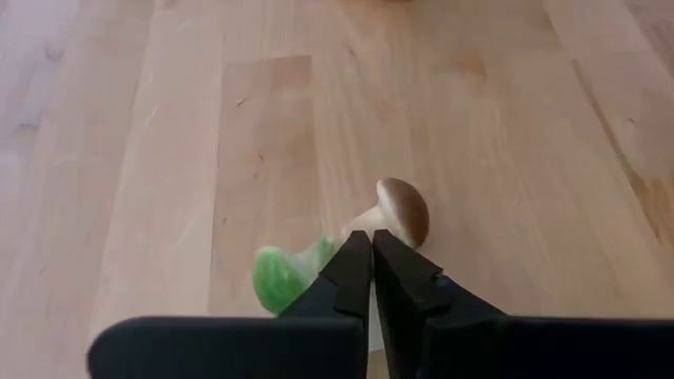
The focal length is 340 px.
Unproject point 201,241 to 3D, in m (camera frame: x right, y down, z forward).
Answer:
(-0.059, 0.021, 0.146)

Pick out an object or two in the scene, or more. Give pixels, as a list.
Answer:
- small mushroom [399,212]

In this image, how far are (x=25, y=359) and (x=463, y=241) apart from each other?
0.177m

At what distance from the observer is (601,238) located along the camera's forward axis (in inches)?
5.59

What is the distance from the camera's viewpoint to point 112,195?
0.157m

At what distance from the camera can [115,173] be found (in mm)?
162

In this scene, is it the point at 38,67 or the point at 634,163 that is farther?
the point at 38,67

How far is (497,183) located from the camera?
6.06 inches

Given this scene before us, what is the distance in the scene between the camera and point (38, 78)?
7.45 inches

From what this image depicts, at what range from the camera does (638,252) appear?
5.48 inches

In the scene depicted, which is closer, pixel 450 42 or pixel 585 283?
pixel 585 283

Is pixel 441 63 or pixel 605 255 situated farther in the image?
pixel 441 63

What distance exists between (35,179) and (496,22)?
0.258m

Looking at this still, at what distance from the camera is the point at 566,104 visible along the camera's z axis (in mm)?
171

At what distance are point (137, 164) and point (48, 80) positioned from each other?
0.278 feet

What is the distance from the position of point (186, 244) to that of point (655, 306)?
0.621ft

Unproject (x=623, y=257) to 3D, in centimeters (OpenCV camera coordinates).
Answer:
(11.7, 2.6, 13.8)

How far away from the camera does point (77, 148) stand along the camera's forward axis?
0.553ft
